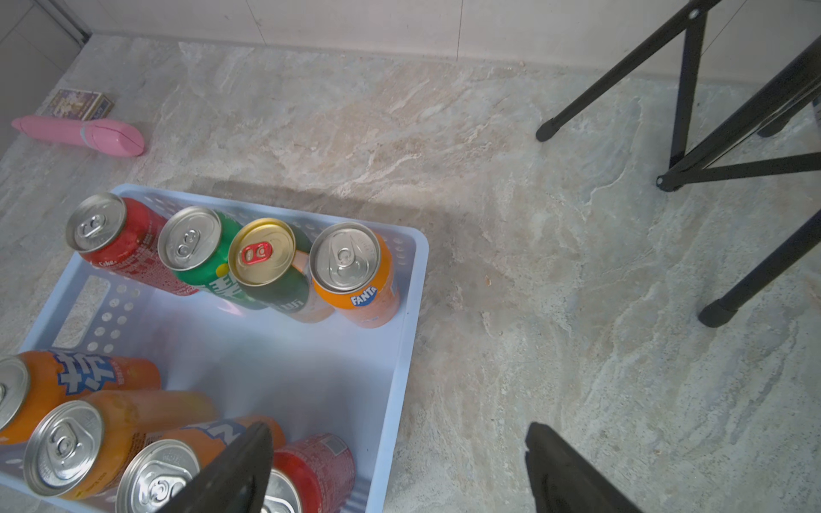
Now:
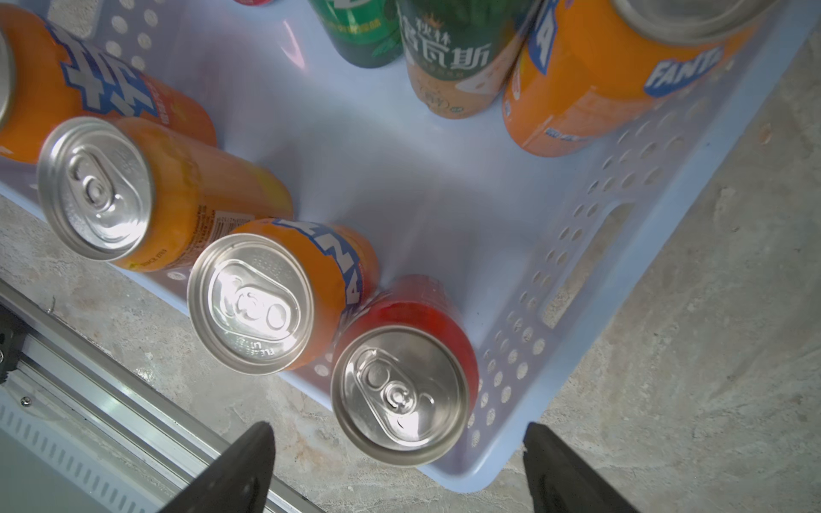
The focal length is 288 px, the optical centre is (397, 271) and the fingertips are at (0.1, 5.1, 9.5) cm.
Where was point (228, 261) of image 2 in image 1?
[147, 463]
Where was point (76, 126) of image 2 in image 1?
[59, 409]
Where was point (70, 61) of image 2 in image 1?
[64, 370]
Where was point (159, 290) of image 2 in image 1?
[92, 510]
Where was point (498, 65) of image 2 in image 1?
[315, 299]
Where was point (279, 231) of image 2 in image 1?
[183, 433]
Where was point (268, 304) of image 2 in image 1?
[171, 485]
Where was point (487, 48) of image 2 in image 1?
[297, 300]
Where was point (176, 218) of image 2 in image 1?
[117, 447]
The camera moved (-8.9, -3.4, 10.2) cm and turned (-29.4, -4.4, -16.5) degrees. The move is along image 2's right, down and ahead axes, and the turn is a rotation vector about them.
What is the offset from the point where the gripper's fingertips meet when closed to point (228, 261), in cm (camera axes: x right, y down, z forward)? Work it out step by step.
Match in image 1: (147, 463)
Lens distortion: small, but non-square pixels can throw off triangulation
Estimated depth ≈ 11.5 cm
Right of the camera = (x − centre x) × depth / focal length = (228 − 397) × 11.5 / 288 = -6.7 cm
Down from the camera = (y − centre y) × depth / focal length = (261 − 271) × 11.5 / 288 = -0.4 cm
From the fingertips = (right, down, depth) − fingertips = (-6.7, -0.4, 11.5) − (0.1, 5.1, 9.5) = (-6.8, -5.5, 2.0) cm
Would the fingertips close on that exact spot? no
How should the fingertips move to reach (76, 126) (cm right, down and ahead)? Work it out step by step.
Match in image 1: (59, 409)
Lens distortion: small, but non-square pixels can throw off triangulation
Estimated depth ≈ 11.7 cm
Right of the camera ≈ -13.0 cm
Down from the camera ≈ -5.5 cm
From the fingertips = (right, down, depth) − fingertips = (-13.0, -5.5, 11.7) − (0.1, 5.1, 9.5) = (-13.1, -10.6, 2.2) cm
Would the fingertips close on that exact spot? no
